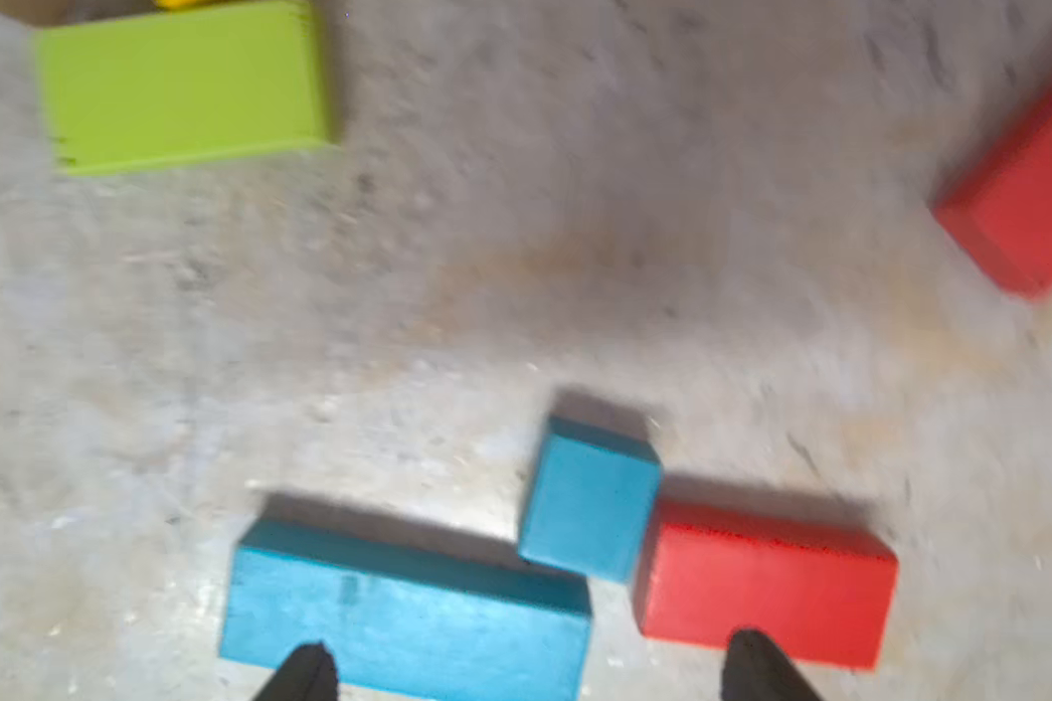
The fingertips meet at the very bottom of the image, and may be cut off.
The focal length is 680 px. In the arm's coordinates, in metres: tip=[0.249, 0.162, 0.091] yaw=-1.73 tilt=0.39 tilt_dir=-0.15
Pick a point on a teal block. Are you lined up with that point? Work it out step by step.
Teal block: at (594, 486)
Spot straight below the gripper: (530, 516)
Error right in the image ≈ 0.015 m
Error up in the image ≈ 0.006 m
Image right, in the arm's axes = (cos(yaw), sin(yaw)) = (cos(-1.73), sin(-1.73)) = (-0.159, -0.987)
Image up, in the arm's axes = (-sin(yaw), cos(yaw)) = (0.987, -0.159)
Move = error right × image right + error up × image up = 0.015 × (-0.159, -0.987) + 0.006 × (0.987, -0.159) = (0.004, -0.016) m
New position = tip + move = (0.249, 0.162) + (0.004, -0.016) = (0.253, 0.146) m
Length of the move = √(0.004² + (-0.016)²) = 0.016 m
Lined up (within 0.02 m)? 0.016 < 0.02, so yes
